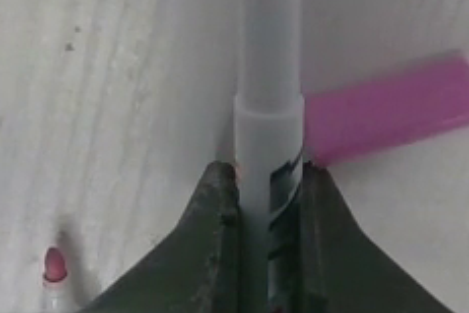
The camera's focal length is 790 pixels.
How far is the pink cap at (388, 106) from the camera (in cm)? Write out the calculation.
Physical size ≈ 1.2 cm
Endpoints: (380, 77), (400, 143)
Apparent size = √((400 − 380)² + (143 − 77)²) = 69 px
Depth = focal length × physical size ÷ apparent size = 790 × 1.2 ÷ 69 = 13.7 cm
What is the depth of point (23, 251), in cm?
16.0
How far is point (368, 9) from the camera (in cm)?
13.5
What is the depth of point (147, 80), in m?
0.142
